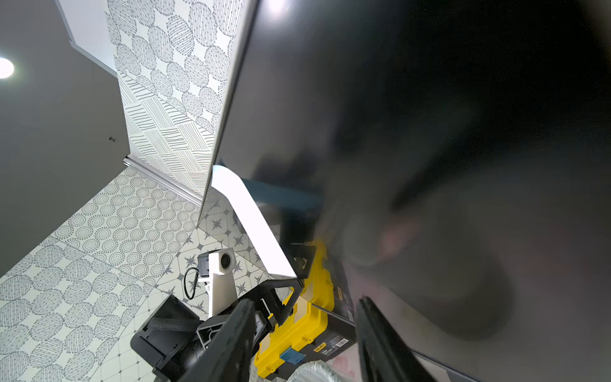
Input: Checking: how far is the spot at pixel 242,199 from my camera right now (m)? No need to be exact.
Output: 0.14 meters
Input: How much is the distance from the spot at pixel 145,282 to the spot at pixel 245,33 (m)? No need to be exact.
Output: 0.93 meters
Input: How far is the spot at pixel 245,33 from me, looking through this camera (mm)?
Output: 54 millimeters
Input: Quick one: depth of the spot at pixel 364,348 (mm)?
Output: 89 millimeters
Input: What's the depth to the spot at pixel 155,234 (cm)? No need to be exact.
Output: 81 centimeters
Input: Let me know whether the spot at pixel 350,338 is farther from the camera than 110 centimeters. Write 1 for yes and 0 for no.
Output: 0
